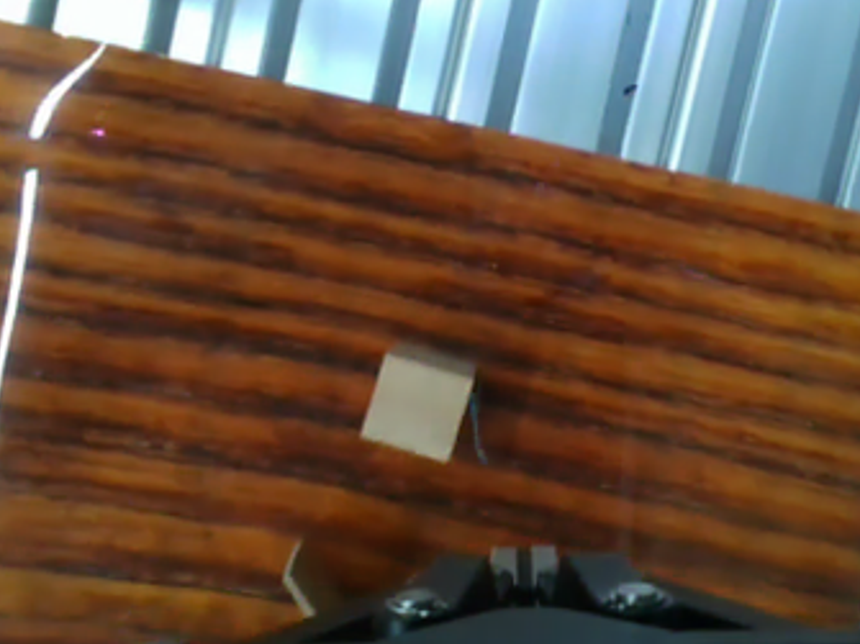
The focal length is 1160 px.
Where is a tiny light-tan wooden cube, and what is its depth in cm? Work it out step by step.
Location: (422, 391)
Edges: (404, 451), (434, 353)
Span in pixels = √((434 − 404)² + (451 − 353)²) = 102 px
Actual span ≈ 3.4 cm
Distance = focal length × actual span ÷ span in pixels = 1160 × 3.4 ÷ 102 = 38.7 cm
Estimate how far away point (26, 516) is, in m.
0.411
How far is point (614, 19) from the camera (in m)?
0.405
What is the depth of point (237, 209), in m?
0.405
